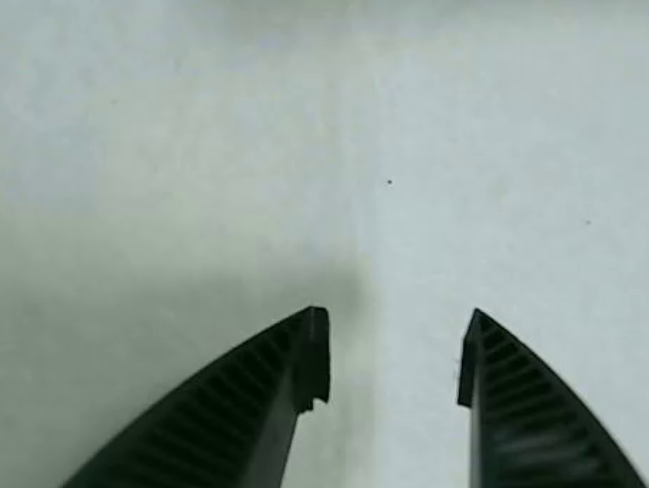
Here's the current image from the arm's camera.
Where along the depth axis is the point at (552, 334), counting from the camera in m?
0.158 meters
Which lies at the greater depth: the point at (472, 96) or the point at (49, 53)?
the point at (472, 96)
Now determine: the point at (160, 112) or the point at (618, 142), which is farther from the camera?
the point at (618, 142)
